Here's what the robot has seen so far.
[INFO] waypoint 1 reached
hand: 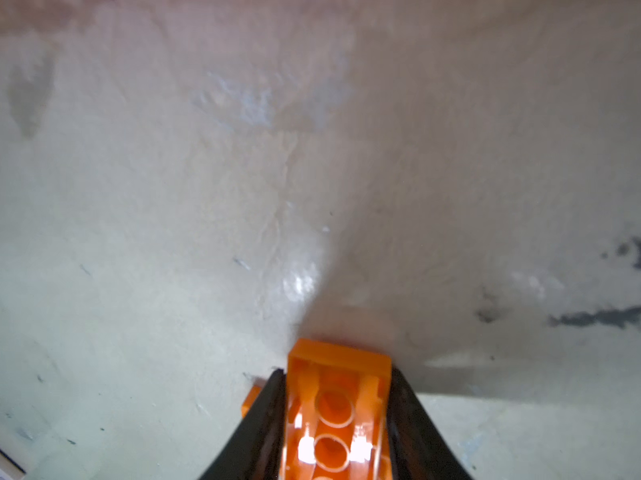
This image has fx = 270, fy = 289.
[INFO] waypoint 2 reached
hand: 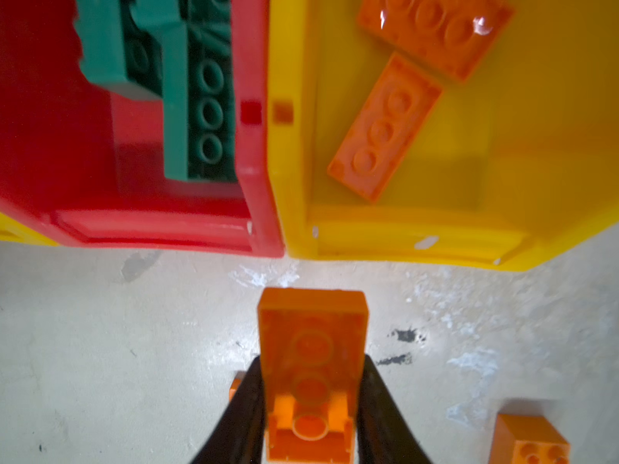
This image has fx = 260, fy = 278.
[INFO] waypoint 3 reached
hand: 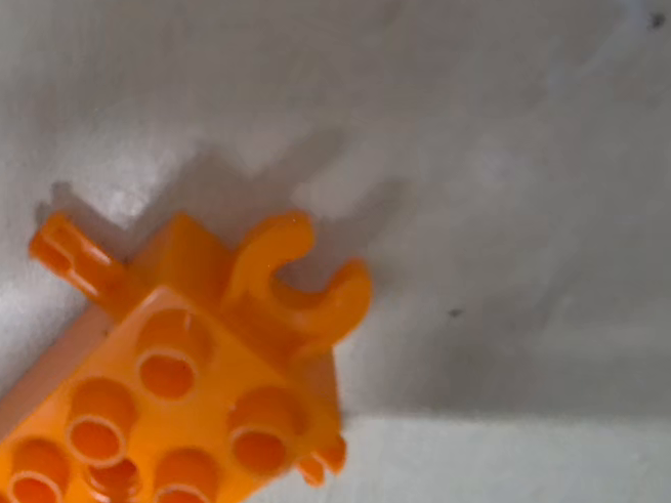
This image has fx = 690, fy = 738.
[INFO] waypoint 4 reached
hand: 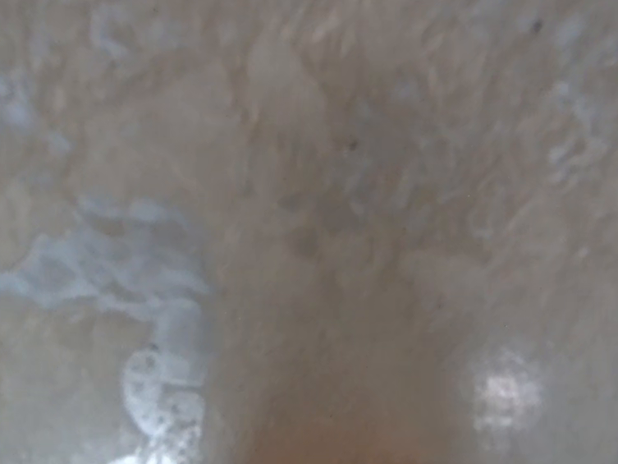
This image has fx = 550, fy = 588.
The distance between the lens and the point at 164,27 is 0.07 m.
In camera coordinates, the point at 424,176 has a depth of 0.08 m.
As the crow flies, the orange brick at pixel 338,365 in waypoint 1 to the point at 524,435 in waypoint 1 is 0.07 m.
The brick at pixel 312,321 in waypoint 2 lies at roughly 0.07 m from the camera.
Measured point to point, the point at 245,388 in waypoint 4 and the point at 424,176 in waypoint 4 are 0.04 m apart.
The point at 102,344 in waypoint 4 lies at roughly 0.08 m from the camera.
